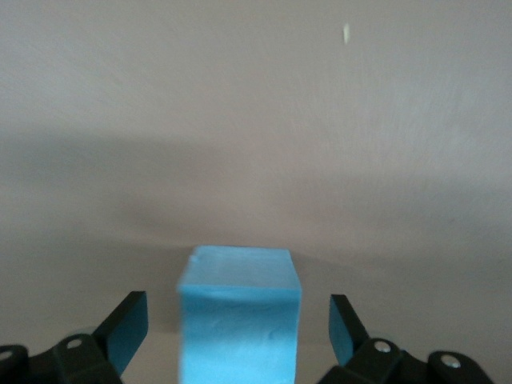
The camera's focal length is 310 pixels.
What's the straight-line gap from fingertip to the blue block? Answer in centimeters.
about 2.1 centimeters
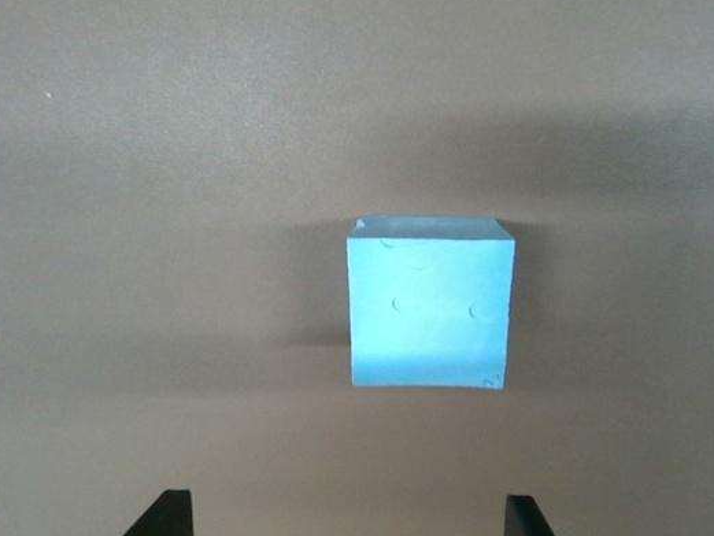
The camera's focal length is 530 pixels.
What's the straight-line gap from fingertip to the blue block? Answer in centimeters.
about 8.8 centimeters
